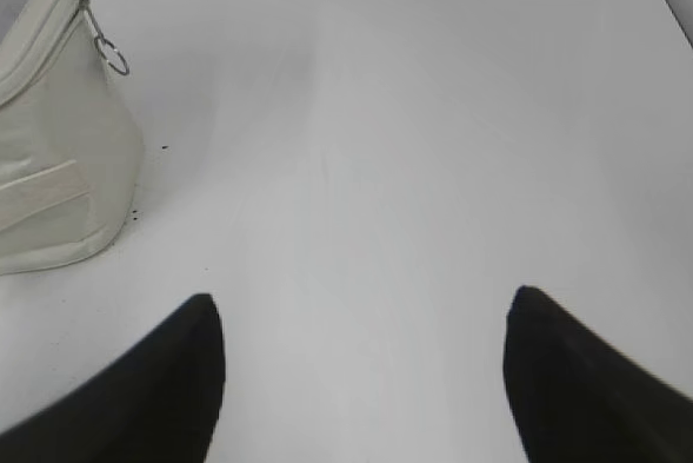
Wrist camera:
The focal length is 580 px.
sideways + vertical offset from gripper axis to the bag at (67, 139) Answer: 16.3 cm left and 2.2 cm down
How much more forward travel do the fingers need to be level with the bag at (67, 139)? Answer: 21.9 cm
